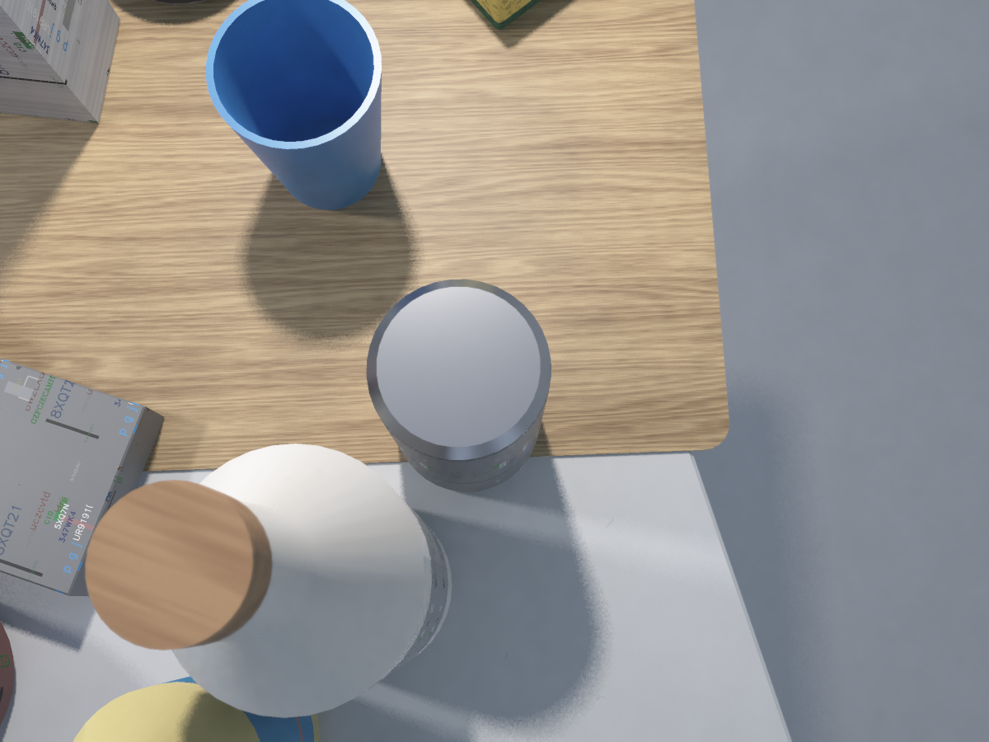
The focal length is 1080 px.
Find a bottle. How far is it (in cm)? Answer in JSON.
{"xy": [273, 578], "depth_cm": 21.5}
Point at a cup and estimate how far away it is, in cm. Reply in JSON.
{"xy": [302, 95], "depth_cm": 50.7}
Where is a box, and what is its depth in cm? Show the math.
Position in the image: (63, 471)
Opposite edges: (19, 578), (83, 385)
Apparent size = sqrt((83 - 19)^2 + (578 - 385)^2) = 203 px
True size: about 8.6 cm
Depth = focal length * true size / apparent size = 1080 * 8.6 / 203 = 45.8 cm
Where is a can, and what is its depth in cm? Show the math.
Position in the image: (461, 382)
Opposite edges: (389, 431), (543, 331)
Apparent size = sqrt((543 - 389)^2 + (431 - 331)^2) = 184 px
True size: about 6.5 cm
Depth = focal length * true size / apparent size = 1080 * 6.5 / 184 = 38.2 cm
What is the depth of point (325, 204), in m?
0.512
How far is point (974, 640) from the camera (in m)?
1.387
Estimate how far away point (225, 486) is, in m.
0.284
